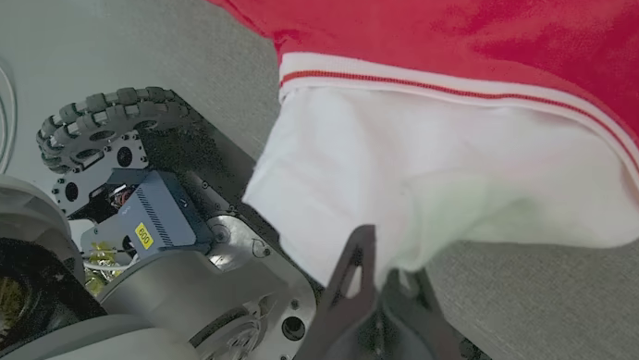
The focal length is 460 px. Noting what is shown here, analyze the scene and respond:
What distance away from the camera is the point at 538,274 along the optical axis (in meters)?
0.190

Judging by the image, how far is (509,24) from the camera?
0.561ft

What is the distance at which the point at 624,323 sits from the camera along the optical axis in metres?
0.173

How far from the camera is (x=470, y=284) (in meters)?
0.205

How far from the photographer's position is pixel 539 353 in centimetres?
18.8

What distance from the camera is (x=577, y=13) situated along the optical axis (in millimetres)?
163

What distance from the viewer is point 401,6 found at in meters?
0.193
